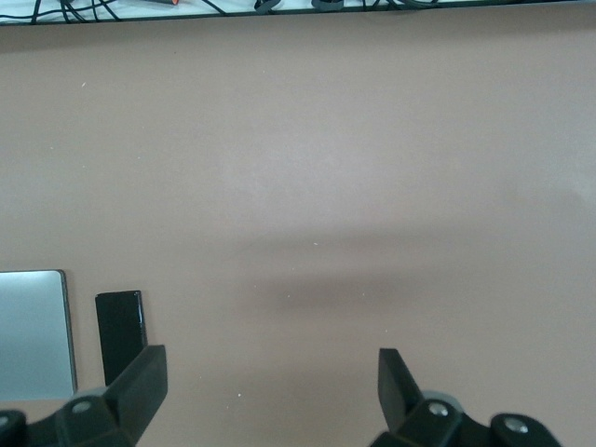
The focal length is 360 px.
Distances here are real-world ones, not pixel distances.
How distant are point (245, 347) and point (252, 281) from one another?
0.109 meters

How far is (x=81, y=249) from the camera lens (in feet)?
1.884

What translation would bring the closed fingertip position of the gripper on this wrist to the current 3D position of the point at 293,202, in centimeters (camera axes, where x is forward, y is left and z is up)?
(39.5, -0.1, 9.4)

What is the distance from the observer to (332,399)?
579 millimetres

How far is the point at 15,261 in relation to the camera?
0.579 metres

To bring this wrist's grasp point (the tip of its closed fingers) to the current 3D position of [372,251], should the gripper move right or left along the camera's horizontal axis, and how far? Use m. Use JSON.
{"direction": "right", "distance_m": 0.122}

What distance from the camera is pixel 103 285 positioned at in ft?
1.896

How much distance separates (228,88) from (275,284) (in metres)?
0.310

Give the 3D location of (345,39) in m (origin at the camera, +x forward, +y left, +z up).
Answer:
(0.539, -0.069, 0.279)

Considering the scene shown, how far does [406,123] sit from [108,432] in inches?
21.27

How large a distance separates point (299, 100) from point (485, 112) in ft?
0.925

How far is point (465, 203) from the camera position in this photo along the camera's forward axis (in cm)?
55.1

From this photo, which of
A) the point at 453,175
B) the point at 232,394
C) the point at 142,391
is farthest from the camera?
the point at 232,394

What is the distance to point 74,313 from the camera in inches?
22.95

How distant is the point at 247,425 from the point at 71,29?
68.4 centimetres

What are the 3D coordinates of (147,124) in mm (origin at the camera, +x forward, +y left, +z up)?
(557, 237, 156)

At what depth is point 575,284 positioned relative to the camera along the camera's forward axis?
0.554 metres

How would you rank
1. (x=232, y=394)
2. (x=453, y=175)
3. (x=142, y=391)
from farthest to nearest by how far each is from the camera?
(x=232, y=394) → (x=453, y=175) → (x=142, y=391)

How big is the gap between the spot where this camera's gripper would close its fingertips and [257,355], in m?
0.444

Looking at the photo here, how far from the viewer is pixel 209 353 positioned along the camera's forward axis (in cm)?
58.0

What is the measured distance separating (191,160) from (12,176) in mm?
291

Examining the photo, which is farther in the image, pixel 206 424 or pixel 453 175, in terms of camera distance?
pixel 206 424

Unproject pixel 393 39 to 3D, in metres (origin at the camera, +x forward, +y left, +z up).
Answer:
(0.537, -0.140, 0.278)

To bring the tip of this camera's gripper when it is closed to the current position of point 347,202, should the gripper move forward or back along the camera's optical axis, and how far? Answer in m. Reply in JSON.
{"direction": "forward", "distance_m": 0.392}

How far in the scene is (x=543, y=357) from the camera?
22.19 inches

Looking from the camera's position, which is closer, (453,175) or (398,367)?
(398,367)
